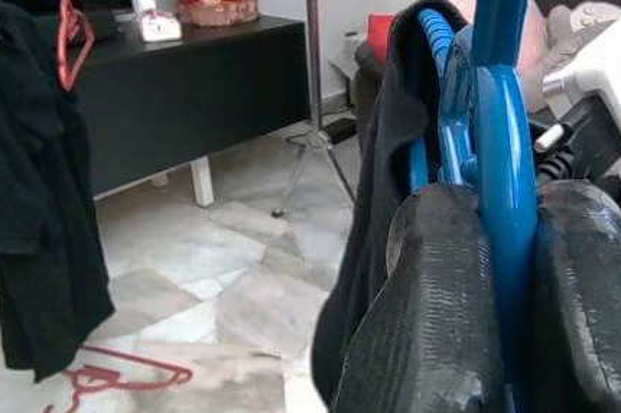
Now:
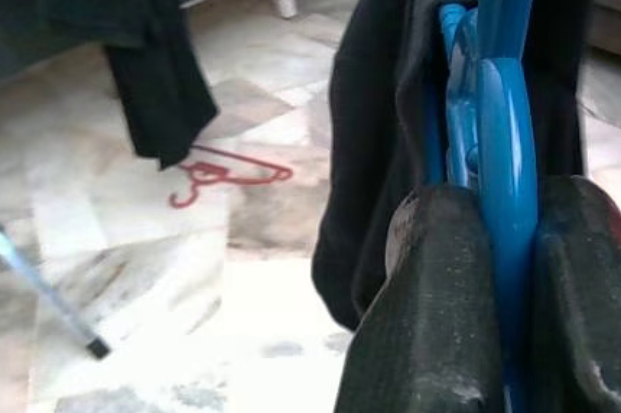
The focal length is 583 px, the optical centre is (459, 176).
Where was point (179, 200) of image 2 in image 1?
[56, 412]
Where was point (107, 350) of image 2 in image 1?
out of view
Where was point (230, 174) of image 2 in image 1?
[121, 378]
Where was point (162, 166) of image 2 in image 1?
[38, 378]
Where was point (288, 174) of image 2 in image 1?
[187, 375]
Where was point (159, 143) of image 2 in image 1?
[38, 351]
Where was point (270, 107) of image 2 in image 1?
[176, 300]
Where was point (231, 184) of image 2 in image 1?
[121, 390]
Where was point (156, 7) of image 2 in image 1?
[59, 210]
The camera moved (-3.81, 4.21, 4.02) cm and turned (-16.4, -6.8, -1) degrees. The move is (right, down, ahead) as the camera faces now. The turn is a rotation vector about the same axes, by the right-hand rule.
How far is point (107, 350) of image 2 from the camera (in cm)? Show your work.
Same point in image 1: out of view, so can't triangulate
Depth ≈ 90.5 cm
